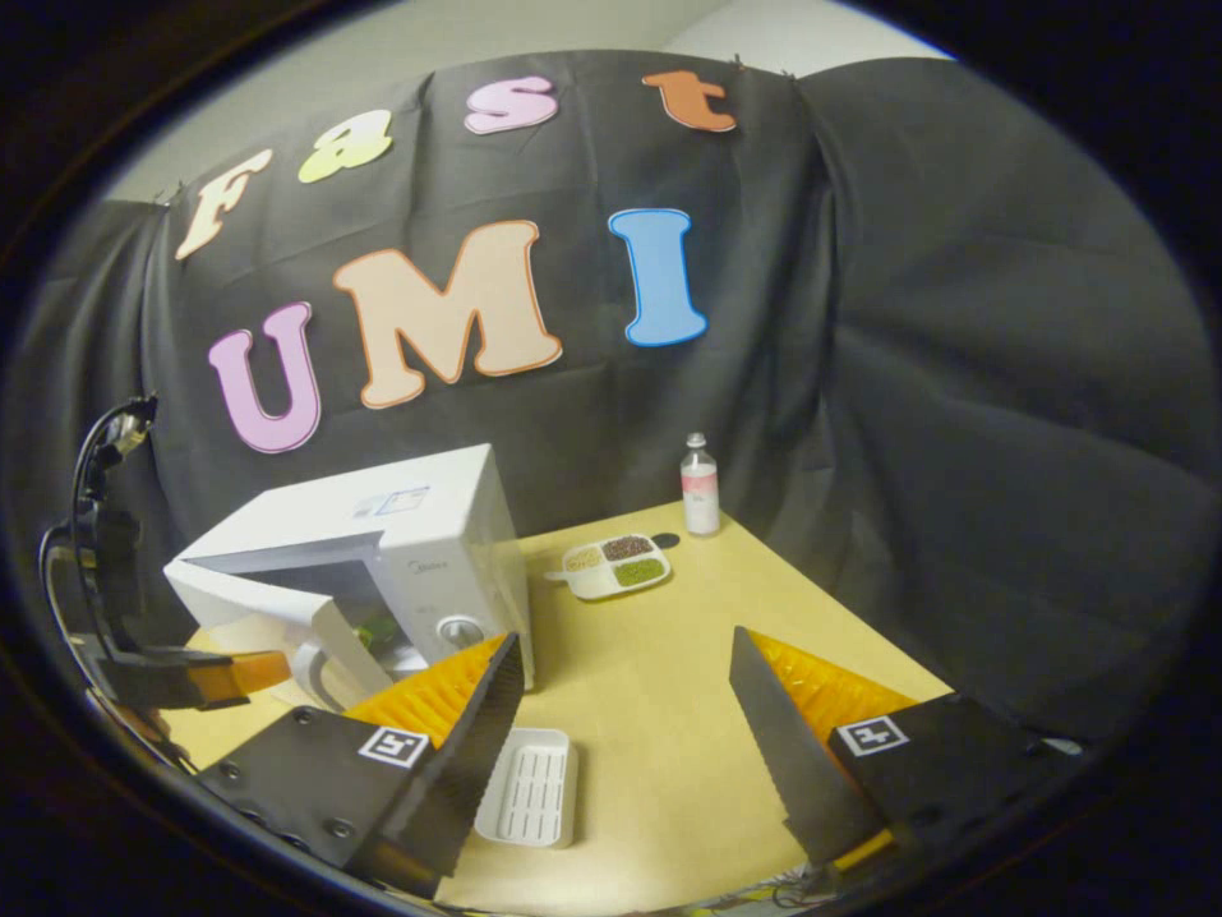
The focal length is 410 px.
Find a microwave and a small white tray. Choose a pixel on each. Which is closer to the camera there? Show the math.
Microwave: at (393, 531), depth ≈ 30.2 cm
Small white tray: at (593, 583), depth ≈ 57.3 cm
Depths: 30.2 < 57.3
Closer: microwave
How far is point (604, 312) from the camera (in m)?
0.648
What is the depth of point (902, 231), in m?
0.482
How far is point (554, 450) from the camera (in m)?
0.713
